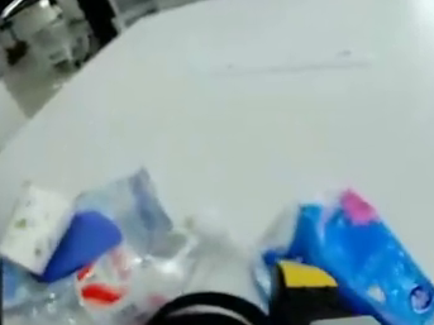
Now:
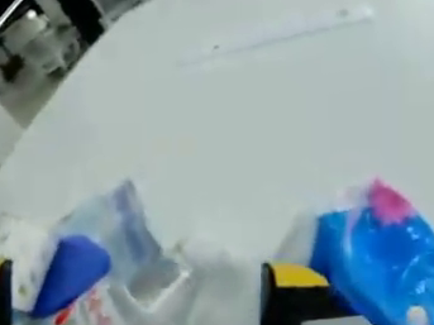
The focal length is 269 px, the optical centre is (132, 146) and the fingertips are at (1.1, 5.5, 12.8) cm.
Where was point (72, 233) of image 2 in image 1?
[86, 209]
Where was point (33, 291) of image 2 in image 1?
[47, 256]
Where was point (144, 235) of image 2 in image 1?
[157, 213]
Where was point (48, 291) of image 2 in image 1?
[60, 258]
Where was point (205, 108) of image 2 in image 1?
[214, 116]
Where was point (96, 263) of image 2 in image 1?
[108, 236]
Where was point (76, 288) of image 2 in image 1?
[87, 256]
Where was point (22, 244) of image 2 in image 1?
[44, 211]
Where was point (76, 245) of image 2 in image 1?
[89, 220]
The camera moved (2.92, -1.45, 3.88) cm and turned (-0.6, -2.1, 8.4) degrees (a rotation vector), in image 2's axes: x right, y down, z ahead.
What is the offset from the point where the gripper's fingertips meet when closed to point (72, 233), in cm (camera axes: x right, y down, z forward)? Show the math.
Match in image 1: (86, 209)
Lens distortion: small
Corrected for the turn = (86, 209) rotated by (0.6, 2.1, -8.4) degrees = (106, 211)
Disparity in x = 106 − 72 = 34 px
Pixels from centre = 106 − 132 = -26 px
Depth = (focal length × move right − pixels from centre × move ahead) ÷ disparity = (269 × 2.92 − (-26) × 3.88) ÷ 34 = (785.48 − (-100.88)) ÷ 34 = 886.36 ÷ 34 = 26.1 cm
Right of the camera ≈ -6.1 cm
Down from the camera ≈ 8.9 cm
From the fingertips = (right, down, depth) − fingertips = (-6.1, 8.9, 26.1) − (1.1, 5.5, 12.8) = (-7.2, 3.4, 13.3) cm
Between the fingers? no
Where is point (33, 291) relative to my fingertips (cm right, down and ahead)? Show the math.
Match in image 1: (47, 256)
Lens distortion: too large to triangulate
Depth by eye ≈ 19.8 cm
Right of the camera ≈ -8.6 cm
Down from the camera ≈ 12.7 cm
From the fingertips = (right, down, depth) − fingertips = (-8.6, 12.7, 19.8) − (1.1, 5.5, 12.8) = (-9.7, 7.2, 7.0) cm
Between the fingers? no
